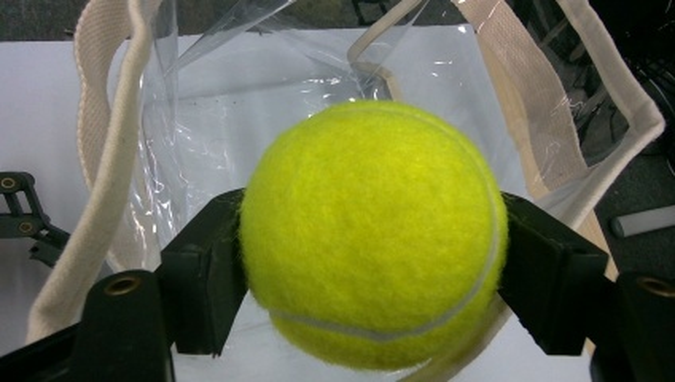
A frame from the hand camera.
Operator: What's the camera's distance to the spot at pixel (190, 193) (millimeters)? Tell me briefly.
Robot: Depth: 286 millimetres.
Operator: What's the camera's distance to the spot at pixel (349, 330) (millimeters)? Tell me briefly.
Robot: Depth: 68 millimetres.
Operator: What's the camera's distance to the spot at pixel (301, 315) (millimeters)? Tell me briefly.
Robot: Depth: 71 millimetres.
